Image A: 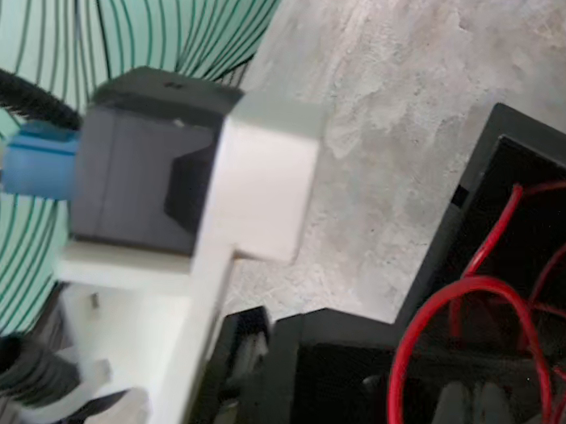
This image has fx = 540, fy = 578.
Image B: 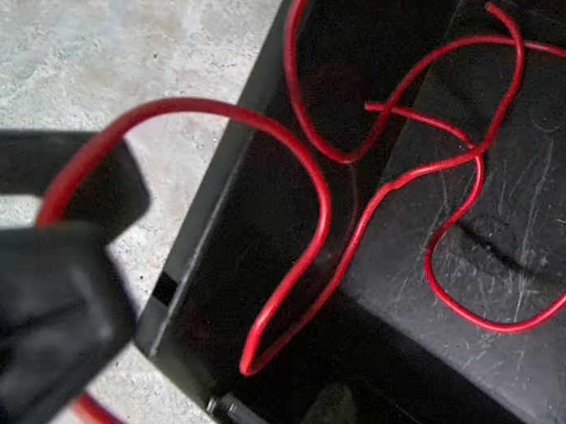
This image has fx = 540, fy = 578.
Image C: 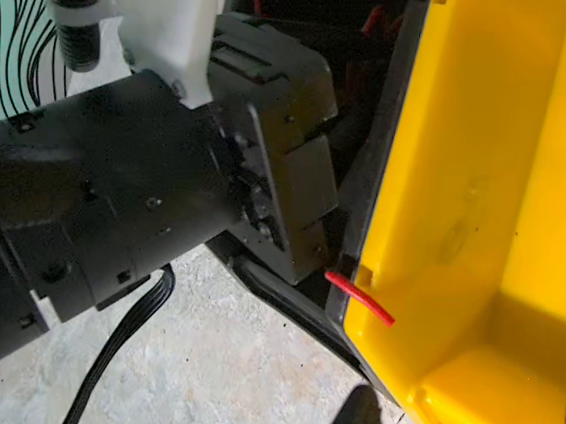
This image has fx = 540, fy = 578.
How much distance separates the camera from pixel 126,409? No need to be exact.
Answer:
about 0.47 m
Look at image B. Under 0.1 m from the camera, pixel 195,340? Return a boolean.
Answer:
false
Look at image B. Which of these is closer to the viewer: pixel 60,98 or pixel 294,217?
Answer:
pixel 294,217
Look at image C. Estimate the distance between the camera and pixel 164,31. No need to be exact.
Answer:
about 0.18 m
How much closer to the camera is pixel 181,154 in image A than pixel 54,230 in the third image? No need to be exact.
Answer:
0.05 m
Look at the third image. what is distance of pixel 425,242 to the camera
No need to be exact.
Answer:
about 0.18 m
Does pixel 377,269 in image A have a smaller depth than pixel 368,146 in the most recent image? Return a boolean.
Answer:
false
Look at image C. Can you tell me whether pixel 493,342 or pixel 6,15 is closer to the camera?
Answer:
pixel 493,342
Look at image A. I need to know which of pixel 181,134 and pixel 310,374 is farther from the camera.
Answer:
pixel 310,374
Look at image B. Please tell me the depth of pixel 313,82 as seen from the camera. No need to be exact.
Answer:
about 0.16 m
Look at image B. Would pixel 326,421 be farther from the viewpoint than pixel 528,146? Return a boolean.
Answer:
false
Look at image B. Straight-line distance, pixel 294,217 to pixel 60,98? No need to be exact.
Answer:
about 0.19 m
